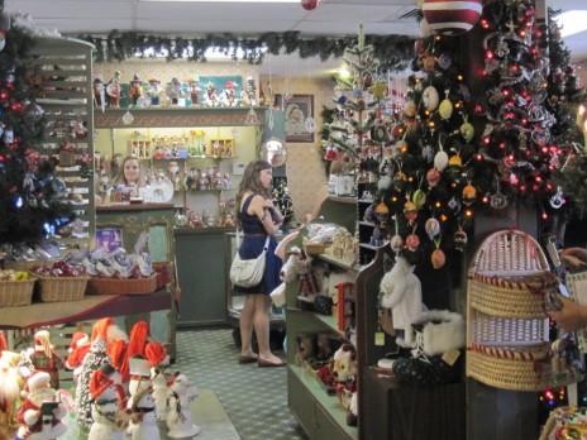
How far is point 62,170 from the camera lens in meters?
4.79

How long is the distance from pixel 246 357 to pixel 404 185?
3.63 metres

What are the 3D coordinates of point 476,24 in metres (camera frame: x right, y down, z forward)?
(0.81, -0.87, 3.27)

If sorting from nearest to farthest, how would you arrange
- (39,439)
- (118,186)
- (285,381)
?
(39,439)
(285,381)
(118,186)

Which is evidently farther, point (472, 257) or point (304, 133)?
point (304, 133)

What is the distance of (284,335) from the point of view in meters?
7.32

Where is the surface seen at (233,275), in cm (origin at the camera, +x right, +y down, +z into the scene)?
(-52, 48, 652)

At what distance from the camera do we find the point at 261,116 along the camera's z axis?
326 inches

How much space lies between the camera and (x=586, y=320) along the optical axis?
7.32 feet

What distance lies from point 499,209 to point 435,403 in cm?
93

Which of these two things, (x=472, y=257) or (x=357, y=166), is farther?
(x=357, y=166)

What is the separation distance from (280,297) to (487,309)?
2706 millimetres

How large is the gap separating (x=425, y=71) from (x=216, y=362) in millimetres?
4042

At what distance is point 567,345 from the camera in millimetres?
3297

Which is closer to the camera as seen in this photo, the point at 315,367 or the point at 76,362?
the point at 76,362

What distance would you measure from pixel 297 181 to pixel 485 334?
7152mm

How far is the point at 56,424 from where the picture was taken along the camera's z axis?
2.66 meters

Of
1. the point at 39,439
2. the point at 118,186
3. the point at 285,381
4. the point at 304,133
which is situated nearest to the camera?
the point at 39,439

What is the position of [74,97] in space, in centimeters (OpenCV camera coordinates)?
(-143, -79, 479)

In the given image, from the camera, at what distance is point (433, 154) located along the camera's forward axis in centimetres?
339

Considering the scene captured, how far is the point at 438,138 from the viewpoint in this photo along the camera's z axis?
11.1 feet

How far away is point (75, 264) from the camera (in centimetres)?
290

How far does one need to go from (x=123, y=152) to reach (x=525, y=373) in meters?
6.15
